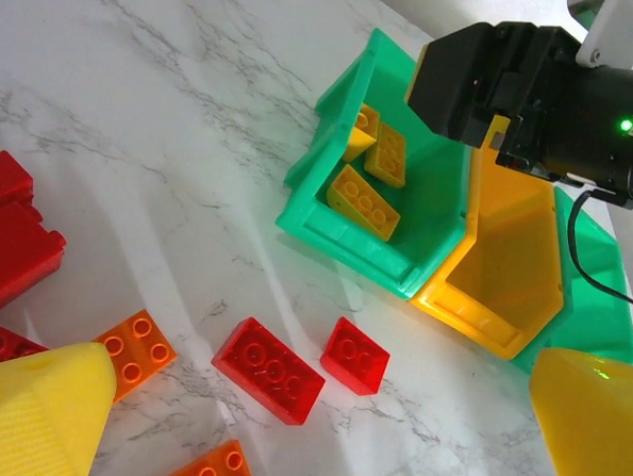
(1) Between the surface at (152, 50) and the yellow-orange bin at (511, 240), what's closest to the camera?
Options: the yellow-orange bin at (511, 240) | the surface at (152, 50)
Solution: the surface at (152, 50)
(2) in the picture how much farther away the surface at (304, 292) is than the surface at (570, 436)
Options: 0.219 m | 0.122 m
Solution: 0.219 m
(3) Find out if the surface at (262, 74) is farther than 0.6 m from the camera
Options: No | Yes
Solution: No
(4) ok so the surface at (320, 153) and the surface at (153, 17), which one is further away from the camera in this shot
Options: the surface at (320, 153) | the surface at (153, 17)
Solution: the surface at (153, 17)
